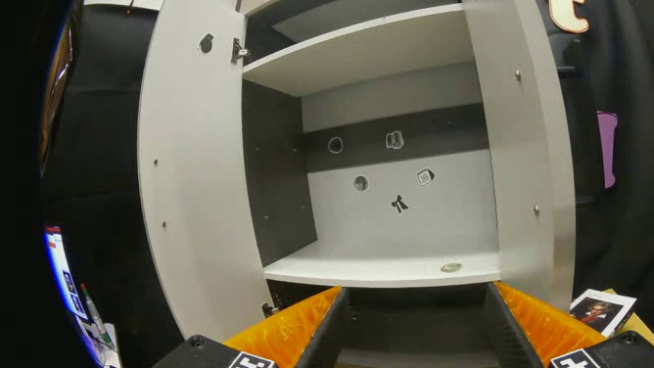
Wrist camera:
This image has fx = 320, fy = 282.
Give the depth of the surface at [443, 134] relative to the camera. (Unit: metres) Maybe 0.699 metres.
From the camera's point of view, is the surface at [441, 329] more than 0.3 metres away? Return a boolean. true
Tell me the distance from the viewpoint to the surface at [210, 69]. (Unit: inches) Close to 22.3 inches.
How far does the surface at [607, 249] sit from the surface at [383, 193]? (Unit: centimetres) 90.4 centimetres or so.
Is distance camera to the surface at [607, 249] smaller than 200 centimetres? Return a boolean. true
